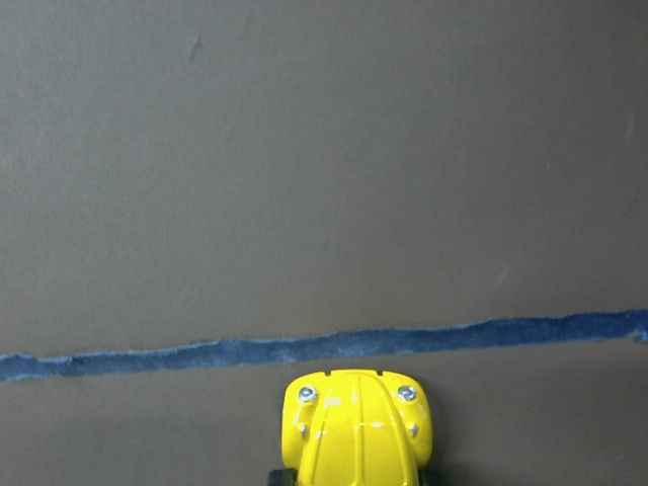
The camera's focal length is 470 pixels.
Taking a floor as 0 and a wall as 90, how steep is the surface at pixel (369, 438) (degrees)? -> Around 27 deg
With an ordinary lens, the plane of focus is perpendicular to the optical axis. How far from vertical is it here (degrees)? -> Around 89 deg
